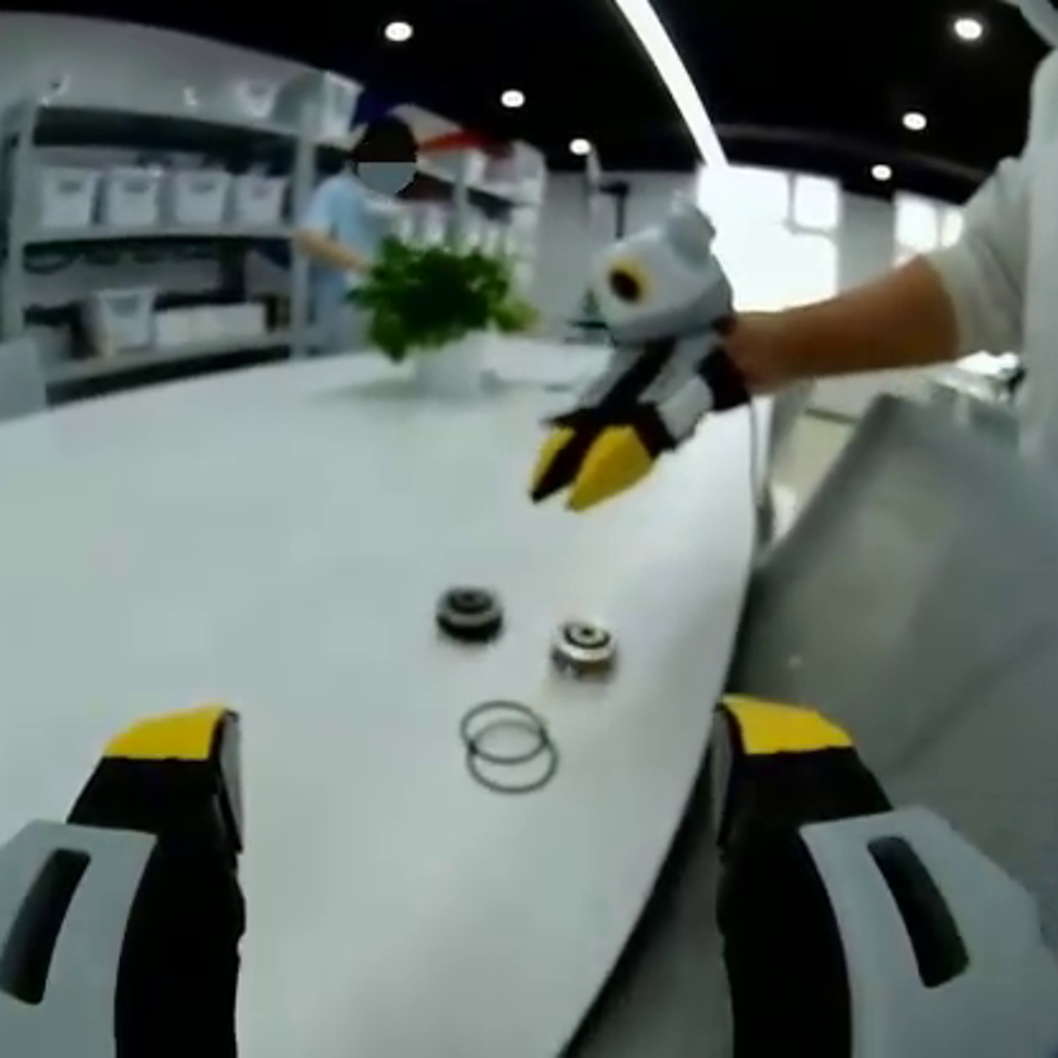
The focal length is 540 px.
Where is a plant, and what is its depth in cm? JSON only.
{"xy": [427, 298], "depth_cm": 94.4}
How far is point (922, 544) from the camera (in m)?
0.220
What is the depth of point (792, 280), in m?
4.390
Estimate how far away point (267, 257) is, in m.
2.941
